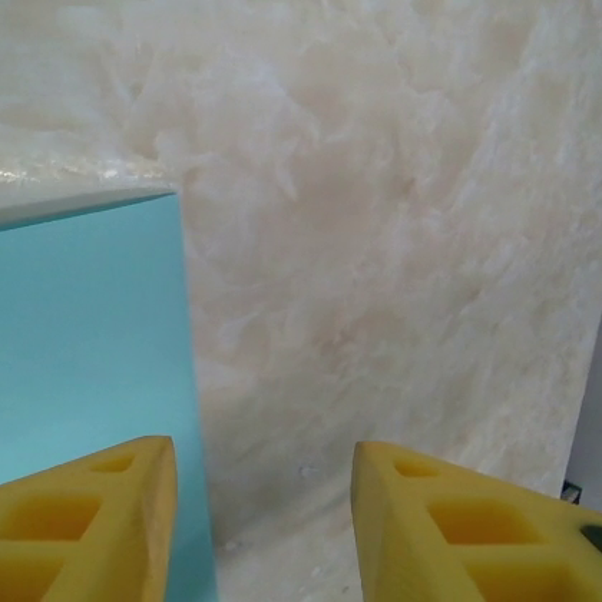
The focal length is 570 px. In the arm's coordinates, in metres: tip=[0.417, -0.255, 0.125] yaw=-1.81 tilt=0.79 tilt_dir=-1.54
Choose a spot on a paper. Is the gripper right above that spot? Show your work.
Paper: at (29, 347)
Where the gripper would land: (17, 311)
Gap right in the image ≈ 0.002 m
Gap up in the image ≈ -0.012 m
Image right, in the arm's axes = (cos(yaw), sin(yaw)) = (cos(-1.81), sin(-1.81)) = (-0.237, -0.972)
Image up, in the arm's axes = (-sin(yaw), cos(yaw)) = (0.972, -0.237)
Move = gap right · image right + gap up · image up = 0.002 · (-0.237, -0.972) + (-0.012) · (0.972, -0.237) = (-0.012, 0.001) m
Target = tip + move = (0.417, -0.255) + (-0.012, 0.001) = (0.405, -0.254) m
Distance to move = √((-0.012)² + 0.001²) = 0.012 m
Lined up (within 0.02 m)? 0.012 < 0.02, so yes
